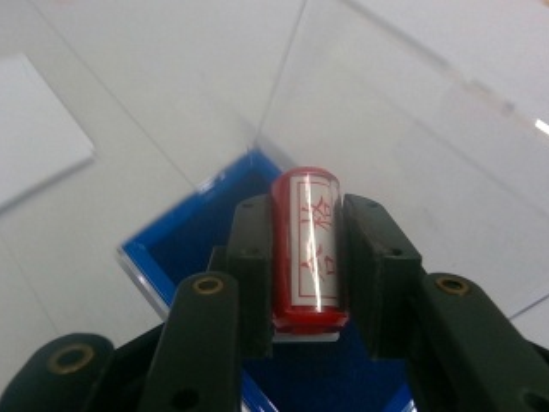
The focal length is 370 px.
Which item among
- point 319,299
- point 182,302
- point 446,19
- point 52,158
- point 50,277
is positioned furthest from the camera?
point 446,19

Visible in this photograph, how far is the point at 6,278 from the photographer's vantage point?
17.6 cm

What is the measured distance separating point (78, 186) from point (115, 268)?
54 mm

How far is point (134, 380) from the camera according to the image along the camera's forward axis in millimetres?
64

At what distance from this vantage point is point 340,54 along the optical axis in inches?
9.99

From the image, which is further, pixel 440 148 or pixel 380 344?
pixel 440 148

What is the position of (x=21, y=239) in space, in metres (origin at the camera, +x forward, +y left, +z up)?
(0.186, 0.127, -0.017)

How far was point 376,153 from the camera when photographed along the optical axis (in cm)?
21.5

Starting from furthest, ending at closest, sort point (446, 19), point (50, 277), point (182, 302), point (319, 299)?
1. point (446, 19)
2. point (50, 277)
3. point (319, 299)
4. point (182, 302)

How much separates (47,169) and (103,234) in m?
0.053

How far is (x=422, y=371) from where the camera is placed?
2.79 inches

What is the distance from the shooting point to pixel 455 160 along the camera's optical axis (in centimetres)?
21.5

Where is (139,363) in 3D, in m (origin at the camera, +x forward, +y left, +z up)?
(0.066, 0.024, -0.028)

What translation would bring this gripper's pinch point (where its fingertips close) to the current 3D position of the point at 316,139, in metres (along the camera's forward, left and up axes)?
(0.107, -0.016, 0.047)

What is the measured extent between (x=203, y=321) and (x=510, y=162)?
0.219 meters

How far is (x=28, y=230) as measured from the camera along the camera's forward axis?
188 mm

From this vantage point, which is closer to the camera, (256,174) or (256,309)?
(256,309)

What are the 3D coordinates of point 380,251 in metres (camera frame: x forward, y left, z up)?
(0.077, -0.022, -0.009)

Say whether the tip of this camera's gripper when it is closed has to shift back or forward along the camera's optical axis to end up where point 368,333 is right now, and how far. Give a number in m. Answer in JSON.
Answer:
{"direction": "back", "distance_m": 0.032}

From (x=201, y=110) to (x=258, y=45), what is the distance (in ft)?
0.223

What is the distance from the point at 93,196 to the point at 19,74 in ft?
0.365

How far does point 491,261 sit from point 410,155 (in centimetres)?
7.1

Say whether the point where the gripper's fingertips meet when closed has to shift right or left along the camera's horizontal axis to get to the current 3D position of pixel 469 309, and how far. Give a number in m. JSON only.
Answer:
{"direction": "right", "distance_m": 0.025}

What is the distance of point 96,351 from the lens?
0.059 metres

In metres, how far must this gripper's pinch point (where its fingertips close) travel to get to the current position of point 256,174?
0.083

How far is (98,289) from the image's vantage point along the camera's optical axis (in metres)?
0.176
